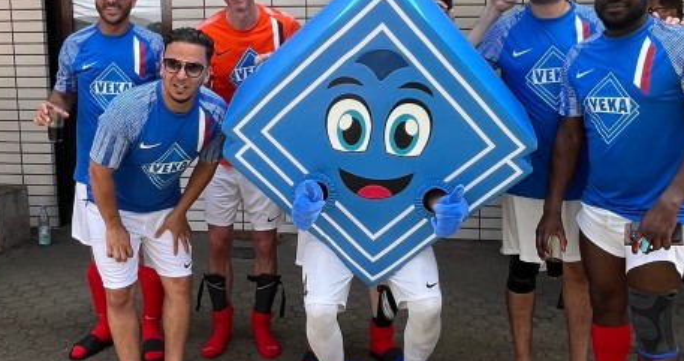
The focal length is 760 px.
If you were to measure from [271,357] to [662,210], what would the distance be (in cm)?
217

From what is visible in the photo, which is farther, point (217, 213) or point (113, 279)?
point (217, 213)

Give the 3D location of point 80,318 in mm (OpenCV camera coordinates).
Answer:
(-1581, 831, 4549)

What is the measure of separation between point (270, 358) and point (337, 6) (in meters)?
1.97

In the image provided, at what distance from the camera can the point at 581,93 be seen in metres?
2.86

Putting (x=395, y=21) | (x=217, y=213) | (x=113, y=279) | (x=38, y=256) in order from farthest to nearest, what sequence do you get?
(x=38, y=256)
(x=217, y=213)
(x=113, y=279)
(x=395, y=21)

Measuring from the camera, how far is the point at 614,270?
9.62ft

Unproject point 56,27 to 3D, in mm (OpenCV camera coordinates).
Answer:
(-2366, -1262, 6318)

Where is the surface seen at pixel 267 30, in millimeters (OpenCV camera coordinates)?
(-376, -751, 3847)

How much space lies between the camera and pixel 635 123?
8.86 ft

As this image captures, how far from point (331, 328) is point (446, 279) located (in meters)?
2.31

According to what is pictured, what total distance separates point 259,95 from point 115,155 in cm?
69

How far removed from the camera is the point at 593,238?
2.95m

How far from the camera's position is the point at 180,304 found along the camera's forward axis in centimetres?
349

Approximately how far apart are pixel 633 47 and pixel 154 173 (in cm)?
196

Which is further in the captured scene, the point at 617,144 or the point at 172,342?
the point at 172,342

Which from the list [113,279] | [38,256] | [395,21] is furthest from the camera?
[38,256]

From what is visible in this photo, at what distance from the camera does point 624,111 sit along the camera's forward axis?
8.89 feet

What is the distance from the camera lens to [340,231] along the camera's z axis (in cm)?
300

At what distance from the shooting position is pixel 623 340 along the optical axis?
3053 mm

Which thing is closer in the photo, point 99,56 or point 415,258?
point 415,258

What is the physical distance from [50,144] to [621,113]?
5007 millimetres

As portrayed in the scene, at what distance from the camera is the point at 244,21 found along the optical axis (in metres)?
3.80
